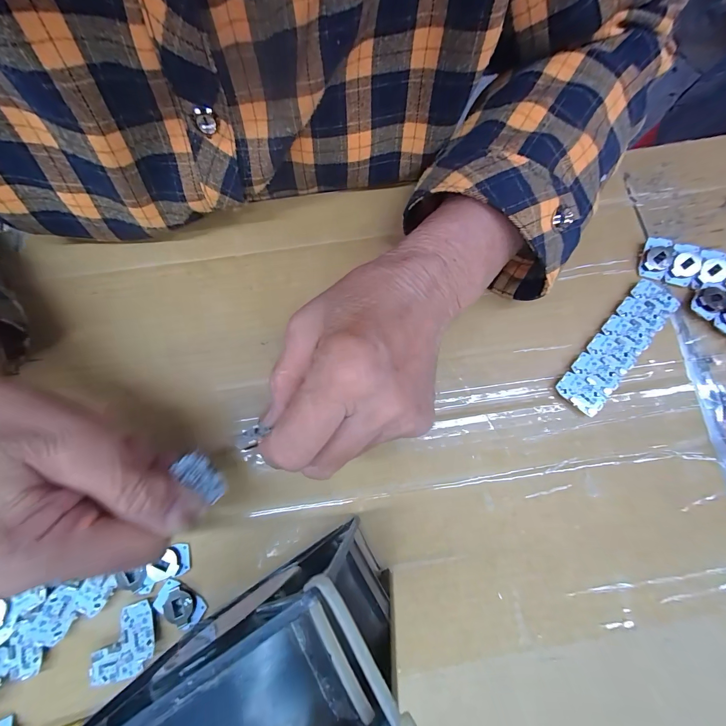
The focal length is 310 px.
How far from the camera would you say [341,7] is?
141 mm

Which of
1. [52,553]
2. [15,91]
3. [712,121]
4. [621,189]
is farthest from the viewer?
[712,121]

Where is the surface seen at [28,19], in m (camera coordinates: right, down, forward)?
(-0.133, -0.137, 0.124)

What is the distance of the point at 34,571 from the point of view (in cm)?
11.3

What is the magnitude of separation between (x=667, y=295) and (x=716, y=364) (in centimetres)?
5.8

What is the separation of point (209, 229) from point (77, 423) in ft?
0.566

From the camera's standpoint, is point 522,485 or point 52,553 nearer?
point 52,553

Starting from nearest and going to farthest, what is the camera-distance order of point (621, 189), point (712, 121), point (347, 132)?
point (347, 132)
point (621, 189)
point (712, 121)

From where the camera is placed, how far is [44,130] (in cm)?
16.6

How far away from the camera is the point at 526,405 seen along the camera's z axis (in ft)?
0.695

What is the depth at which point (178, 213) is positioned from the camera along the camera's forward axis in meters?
0.214

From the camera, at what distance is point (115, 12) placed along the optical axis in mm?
131

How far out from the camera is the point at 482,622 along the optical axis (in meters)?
0.189

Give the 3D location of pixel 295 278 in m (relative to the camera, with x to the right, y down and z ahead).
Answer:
(-0.050, -0.063, 0.232)

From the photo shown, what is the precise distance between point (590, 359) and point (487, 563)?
5.92 inches

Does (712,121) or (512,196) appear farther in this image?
(712,121)

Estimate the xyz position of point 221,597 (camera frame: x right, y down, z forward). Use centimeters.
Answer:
(-8.7, 14.4, 19.1)

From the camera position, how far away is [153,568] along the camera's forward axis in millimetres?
189

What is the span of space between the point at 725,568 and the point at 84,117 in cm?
43.0

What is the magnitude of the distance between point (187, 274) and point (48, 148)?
92 mm

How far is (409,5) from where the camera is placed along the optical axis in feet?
0.531

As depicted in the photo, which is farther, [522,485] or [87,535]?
[522,485]

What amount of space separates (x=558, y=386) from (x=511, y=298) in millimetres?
68
